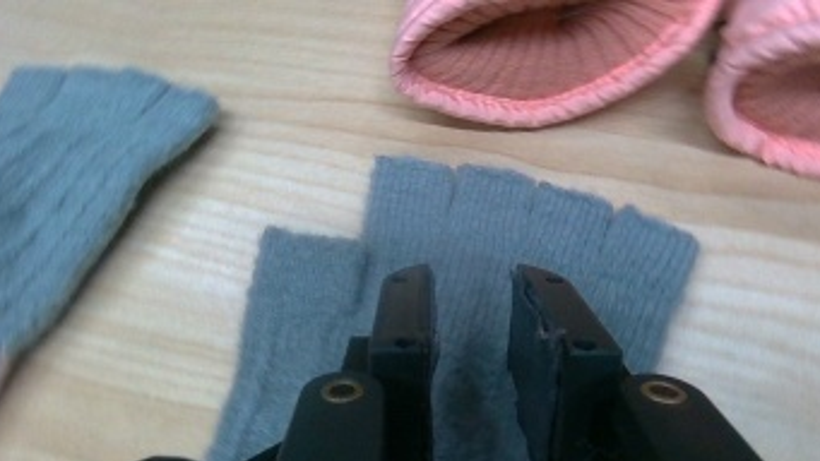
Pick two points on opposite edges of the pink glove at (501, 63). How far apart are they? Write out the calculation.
True size ≈ 8.4 cm
Edges: (393, 63), (672, 63)
Size in the image = 672 - 393 = 279 px
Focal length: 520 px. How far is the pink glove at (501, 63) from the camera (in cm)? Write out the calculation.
Distance = focal length · true size / size in the image = 520 · 8.4 / 279 = 15.7 cm
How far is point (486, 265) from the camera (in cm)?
14.0
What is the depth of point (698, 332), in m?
0.139
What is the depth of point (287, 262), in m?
0.151
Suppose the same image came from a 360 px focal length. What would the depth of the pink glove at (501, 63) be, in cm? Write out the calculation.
Distance = focal length · true size / size in the image = 360 · 8.4 / 279 = 10.8 cm
